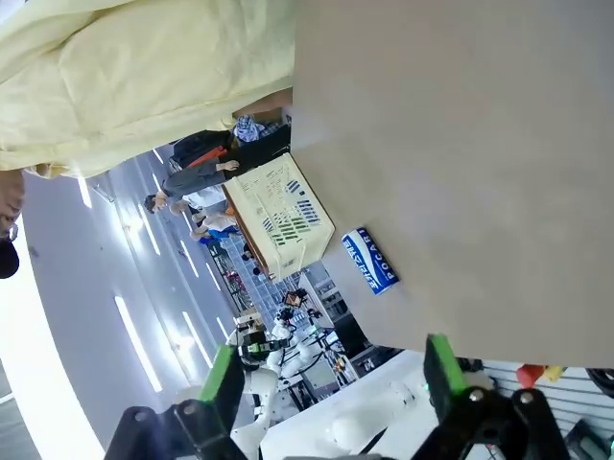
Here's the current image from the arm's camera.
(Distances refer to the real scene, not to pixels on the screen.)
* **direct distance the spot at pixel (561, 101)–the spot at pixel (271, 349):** 100 cm.
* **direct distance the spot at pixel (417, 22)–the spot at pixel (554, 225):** 23 cm.
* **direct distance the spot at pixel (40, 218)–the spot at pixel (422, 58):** 333 cm.
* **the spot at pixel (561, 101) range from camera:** 19 cm.
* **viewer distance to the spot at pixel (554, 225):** 25 cm.
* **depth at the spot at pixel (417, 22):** 28 cm.
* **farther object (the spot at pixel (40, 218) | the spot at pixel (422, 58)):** The spot at pixel (40, 218).
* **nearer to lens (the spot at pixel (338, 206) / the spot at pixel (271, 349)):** The spot at pixel (338, 206).
